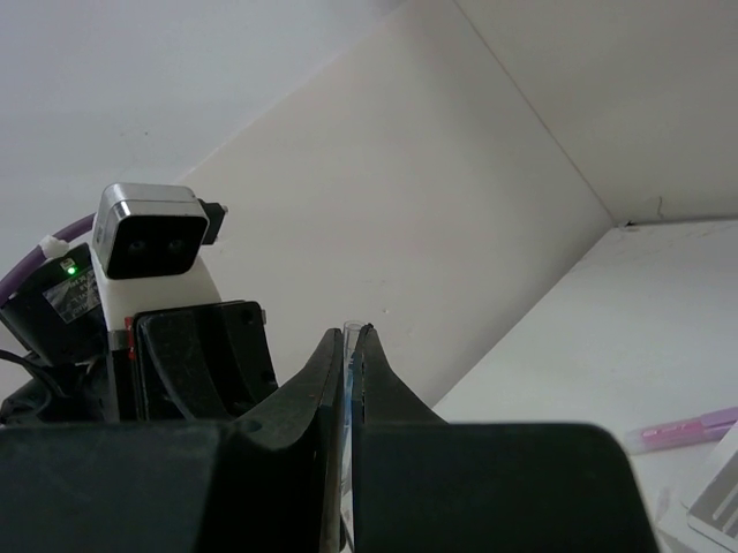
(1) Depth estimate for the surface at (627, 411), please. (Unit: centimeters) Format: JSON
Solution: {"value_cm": 50.2}
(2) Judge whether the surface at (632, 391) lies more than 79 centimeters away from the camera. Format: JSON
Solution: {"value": false}
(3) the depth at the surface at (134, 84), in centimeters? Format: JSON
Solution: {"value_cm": 68.8}
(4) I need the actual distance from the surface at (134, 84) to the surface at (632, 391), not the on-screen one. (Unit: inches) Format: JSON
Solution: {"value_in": 31.7}
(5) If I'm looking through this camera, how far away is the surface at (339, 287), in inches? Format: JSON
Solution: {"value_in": 30.3}
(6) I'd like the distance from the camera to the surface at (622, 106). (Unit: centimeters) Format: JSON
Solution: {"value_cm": 69.4}
